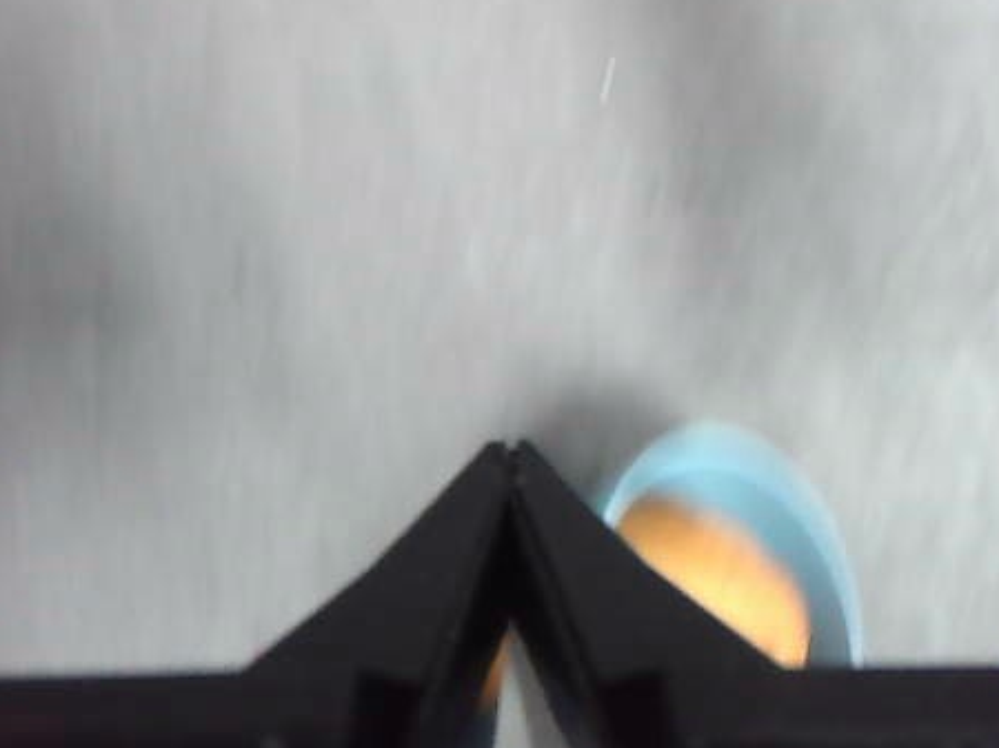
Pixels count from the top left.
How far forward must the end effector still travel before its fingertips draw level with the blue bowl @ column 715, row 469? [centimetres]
20.1 centimetres in the pointing direction.
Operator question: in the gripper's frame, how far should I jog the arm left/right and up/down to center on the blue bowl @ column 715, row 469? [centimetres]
It's 7.2 centimetres right and 11.7 centimetres down in the gripper's frame.
